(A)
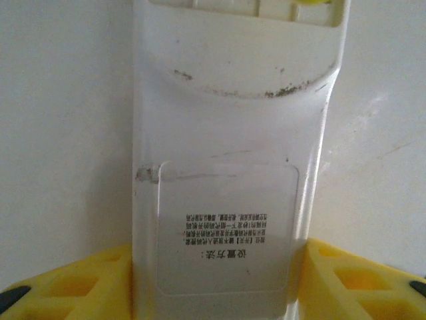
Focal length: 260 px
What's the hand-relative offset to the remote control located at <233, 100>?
right by 0.3 centimetres / up by 5.7 centimetres / back by 0.3 centimetres
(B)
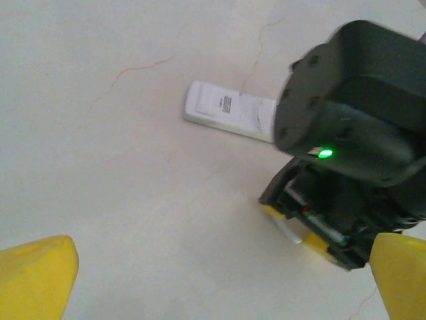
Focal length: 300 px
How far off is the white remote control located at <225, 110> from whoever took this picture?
about 34.5 centimetres
